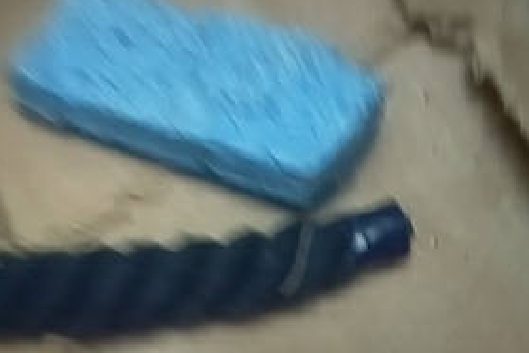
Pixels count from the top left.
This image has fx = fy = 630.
The longest visible dimension of the blue sponge is 0.070 metres.
To grasp the blue sponge, the gripper must open about 0.031 metres.
